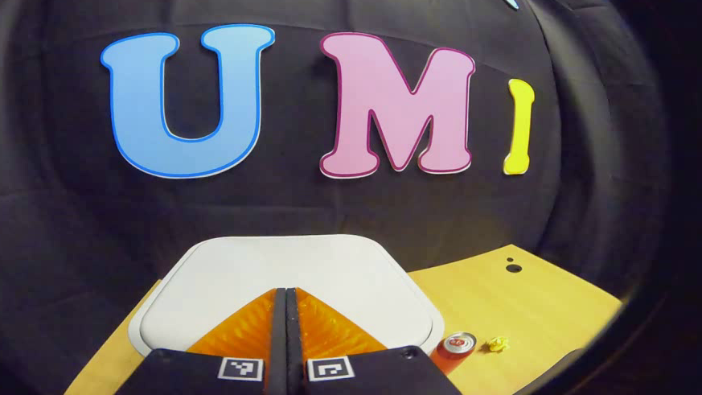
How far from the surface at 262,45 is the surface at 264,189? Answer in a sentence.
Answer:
The 3D distance between the surface at 264,189 and the surface at 262,45 comes to 0.303 metres.
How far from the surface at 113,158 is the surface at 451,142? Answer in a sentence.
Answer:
The 3D distance between the surface at 451,142 and the surface at 113,158 comes to 0.705 metres.
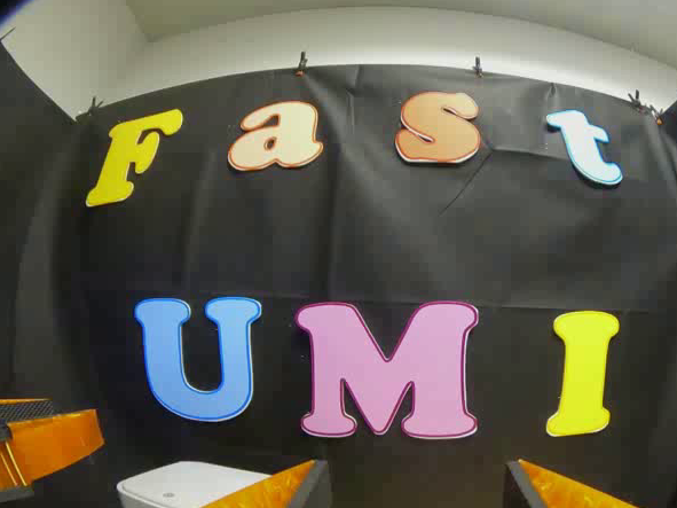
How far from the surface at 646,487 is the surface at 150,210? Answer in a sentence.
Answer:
The 3D distance between the surface at 150,210 and the surface at 646,487 comes to 1.399 metres.
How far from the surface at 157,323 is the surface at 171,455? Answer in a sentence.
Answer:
The 3D distance between the surface at 171,455 and the surface at 157,323 comes to 0.349 metres.
